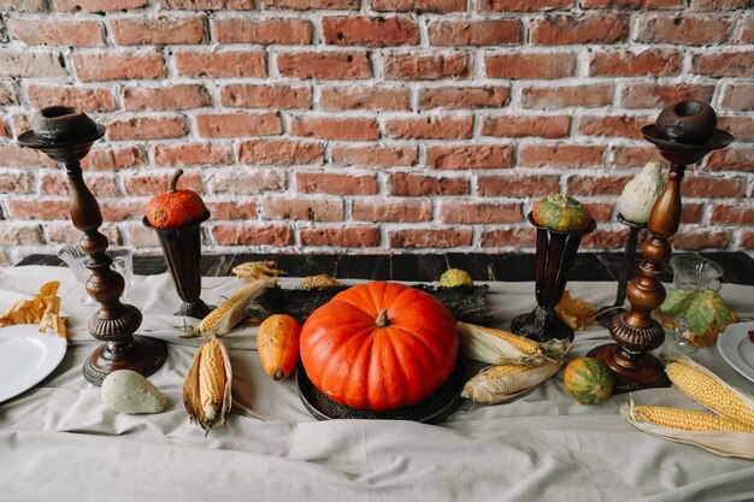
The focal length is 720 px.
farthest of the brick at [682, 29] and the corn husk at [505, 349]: brick
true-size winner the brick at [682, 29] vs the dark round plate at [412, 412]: dark round plate
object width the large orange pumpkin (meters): 0.25
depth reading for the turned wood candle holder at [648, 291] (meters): 1.17
